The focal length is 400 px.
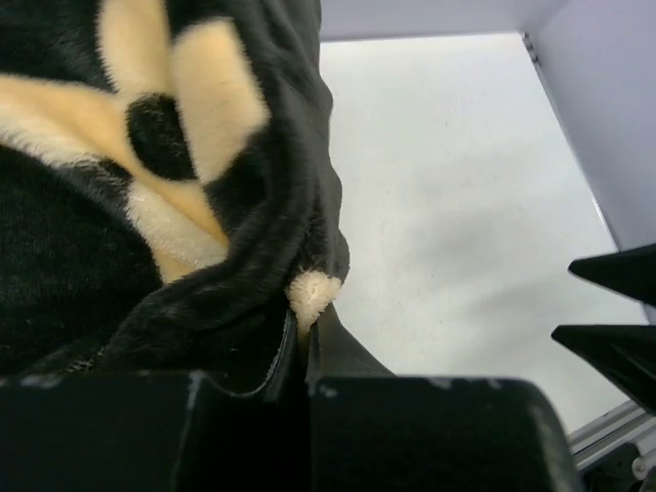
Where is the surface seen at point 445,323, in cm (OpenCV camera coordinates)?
(17.2, 10.5, 58.1)

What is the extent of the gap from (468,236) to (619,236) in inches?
13.74

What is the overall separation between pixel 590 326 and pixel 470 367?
1.035 ft

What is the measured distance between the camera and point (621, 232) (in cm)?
75.0

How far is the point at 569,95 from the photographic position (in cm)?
79.1

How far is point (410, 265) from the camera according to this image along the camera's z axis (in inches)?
23.06

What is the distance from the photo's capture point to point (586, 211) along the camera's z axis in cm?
72.0

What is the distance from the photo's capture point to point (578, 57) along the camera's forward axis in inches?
29.81

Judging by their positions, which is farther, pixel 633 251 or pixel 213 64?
pixel 633 251

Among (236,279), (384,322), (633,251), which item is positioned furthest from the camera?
(384,322)

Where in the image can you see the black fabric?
(205, 236)

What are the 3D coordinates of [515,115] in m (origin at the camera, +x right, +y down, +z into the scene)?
(0.343, -0.245, 0.724)

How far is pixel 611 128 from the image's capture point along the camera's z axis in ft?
2.415

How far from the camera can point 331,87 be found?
24.35 inches

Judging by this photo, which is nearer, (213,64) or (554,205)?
(213,64)

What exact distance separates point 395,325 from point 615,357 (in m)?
0.304

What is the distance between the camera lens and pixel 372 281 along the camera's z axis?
56.4 centimetres

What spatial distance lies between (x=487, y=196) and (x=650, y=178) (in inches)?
12.26
